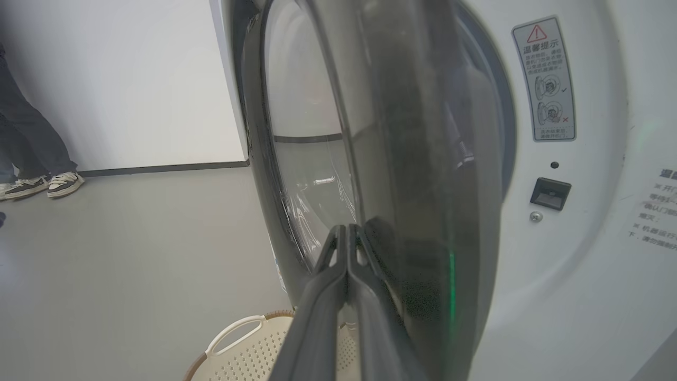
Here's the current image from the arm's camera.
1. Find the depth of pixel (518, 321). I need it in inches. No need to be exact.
About 8 in
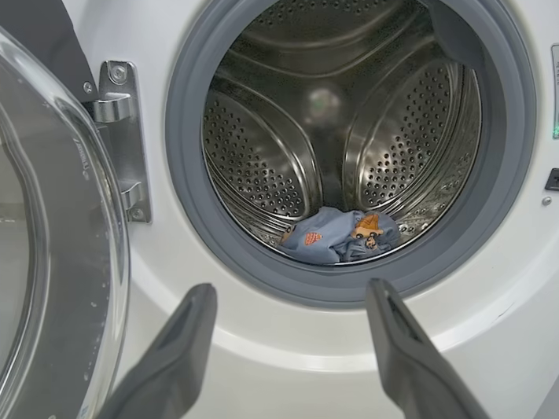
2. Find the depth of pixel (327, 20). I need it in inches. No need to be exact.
About 20 in
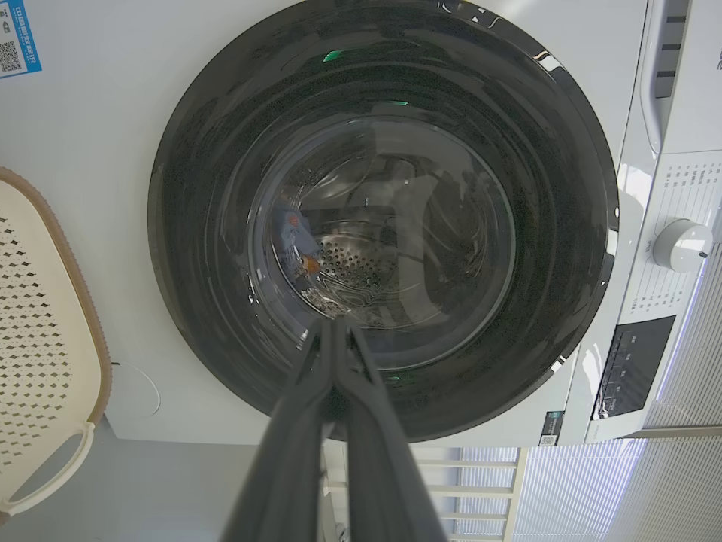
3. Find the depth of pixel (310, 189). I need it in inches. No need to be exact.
About 16 in
